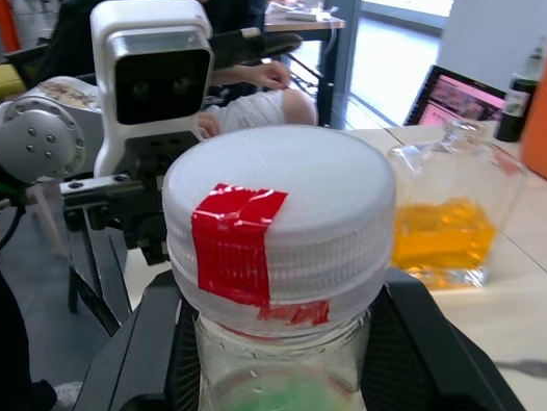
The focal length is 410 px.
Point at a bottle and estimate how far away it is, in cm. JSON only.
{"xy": [523, 81], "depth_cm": 59.1}
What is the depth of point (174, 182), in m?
0.066
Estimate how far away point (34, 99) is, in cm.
24.8
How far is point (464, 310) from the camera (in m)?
0.339
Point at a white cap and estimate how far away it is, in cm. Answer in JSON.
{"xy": [330, 234], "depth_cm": 5.6}
